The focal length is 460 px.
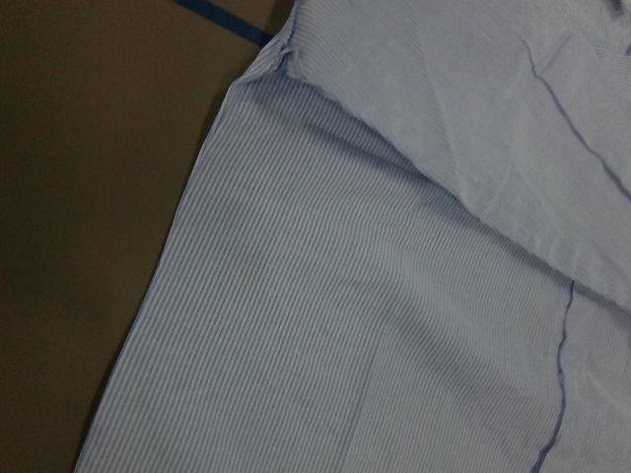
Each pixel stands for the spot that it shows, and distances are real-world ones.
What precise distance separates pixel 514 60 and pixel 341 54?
0.132 metres

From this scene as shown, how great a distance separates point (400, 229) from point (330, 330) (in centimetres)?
7.4

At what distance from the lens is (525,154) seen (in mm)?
313

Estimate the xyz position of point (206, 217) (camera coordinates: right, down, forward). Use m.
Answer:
(-0.056, -0.011, 0.236)

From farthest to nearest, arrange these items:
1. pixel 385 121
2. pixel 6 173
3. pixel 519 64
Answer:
pixel 519 64, pixel 385 121, pixel 6 173

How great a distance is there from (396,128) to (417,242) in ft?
0.230

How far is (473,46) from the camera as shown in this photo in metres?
0.305

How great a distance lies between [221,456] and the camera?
230 mm

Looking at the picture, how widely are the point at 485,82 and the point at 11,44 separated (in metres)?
0.271

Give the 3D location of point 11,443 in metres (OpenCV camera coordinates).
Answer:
(-0.133, 0.090, 0.199)

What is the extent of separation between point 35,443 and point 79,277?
0.075 meters

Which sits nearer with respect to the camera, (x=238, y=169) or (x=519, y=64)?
(x=238, y=169)

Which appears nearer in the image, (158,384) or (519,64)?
(158,384)

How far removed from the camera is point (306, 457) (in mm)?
245

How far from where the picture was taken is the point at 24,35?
21.2 cm

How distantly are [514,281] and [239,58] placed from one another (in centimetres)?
22.2

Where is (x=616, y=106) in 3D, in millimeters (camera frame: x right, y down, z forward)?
(231, -102, 351)

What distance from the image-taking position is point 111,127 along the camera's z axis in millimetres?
223

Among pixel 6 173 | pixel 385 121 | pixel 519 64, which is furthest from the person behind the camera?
pixel 519 64

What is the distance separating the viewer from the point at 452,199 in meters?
0.290

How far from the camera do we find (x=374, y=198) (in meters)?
0.271

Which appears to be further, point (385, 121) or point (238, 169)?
point (385, 121)

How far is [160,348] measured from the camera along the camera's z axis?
223mm
